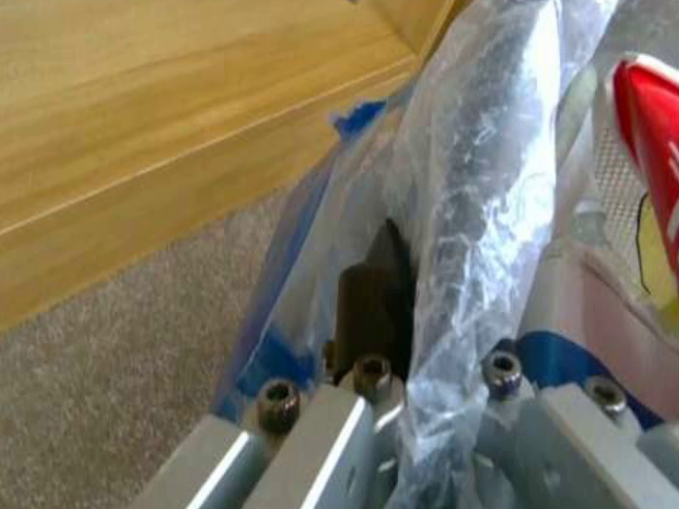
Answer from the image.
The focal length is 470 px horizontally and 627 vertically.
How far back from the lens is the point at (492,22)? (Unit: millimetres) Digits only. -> 114
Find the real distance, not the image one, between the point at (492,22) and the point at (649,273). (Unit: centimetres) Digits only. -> 9.1
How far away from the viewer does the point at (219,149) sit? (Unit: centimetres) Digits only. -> 32.9
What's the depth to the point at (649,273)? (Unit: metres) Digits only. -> 0.152
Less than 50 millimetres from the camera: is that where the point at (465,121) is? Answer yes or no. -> no
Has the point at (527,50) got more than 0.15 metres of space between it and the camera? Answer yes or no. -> no
